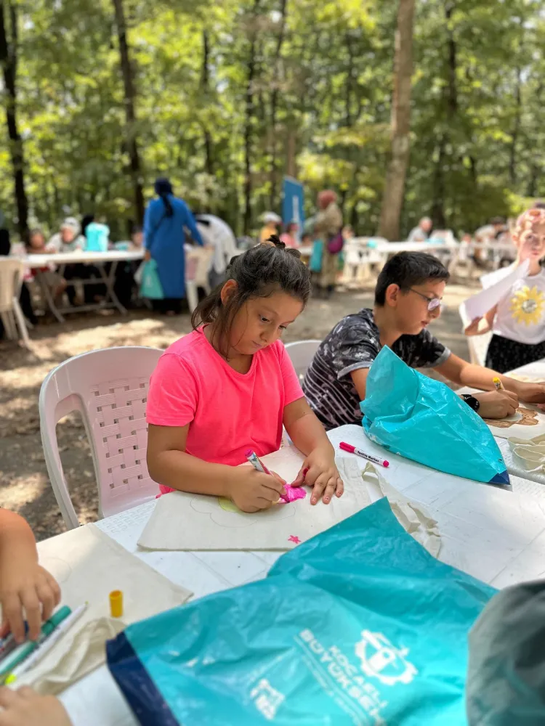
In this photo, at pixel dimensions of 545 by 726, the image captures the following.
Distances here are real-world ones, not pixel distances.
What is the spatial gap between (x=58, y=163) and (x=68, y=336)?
7.33 metres

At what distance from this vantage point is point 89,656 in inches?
28.2

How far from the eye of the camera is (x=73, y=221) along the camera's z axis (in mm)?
8180

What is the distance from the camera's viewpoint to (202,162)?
1759 cm

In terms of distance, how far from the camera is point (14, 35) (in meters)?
11.4

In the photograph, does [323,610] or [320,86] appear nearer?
[323,610]

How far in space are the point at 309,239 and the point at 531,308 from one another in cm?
856

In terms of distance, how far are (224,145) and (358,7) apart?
741 cm

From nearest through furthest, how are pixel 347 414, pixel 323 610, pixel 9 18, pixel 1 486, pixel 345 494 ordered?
pixel 323 610, pixel 345 494, pixel 347 414, pixel 1 486, pixel 9 18

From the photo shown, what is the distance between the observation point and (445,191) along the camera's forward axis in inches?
734

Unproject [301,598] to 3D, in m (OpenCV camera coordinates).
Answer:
(0.04, 0.33, 0.74)

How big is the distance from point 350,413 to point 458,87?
670 inches

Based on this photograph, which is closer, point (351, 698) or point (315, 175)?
point (351, 698)

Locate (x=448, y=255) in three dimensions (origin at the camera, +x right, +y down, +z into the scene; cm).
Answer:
(376, -230, 1151)

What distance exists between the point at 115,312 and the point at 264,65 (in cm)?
1104

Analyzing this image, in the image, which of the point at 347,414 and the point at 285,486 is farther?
the point at 347,414

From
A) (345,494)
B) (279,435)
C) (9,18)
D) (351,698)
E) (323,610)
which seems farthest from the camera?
(9,18)

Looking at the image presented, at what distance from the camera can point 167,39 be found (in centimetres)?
1197

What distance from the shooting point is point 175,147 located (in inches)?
664

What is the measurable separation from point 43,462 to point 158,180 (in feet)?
14.0

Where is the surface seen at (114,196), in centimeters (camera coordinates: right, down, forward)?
(-418, -441, 1426)

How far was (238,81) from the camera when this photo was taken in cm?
1609

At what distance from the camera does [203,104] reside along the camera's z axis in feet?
33.2
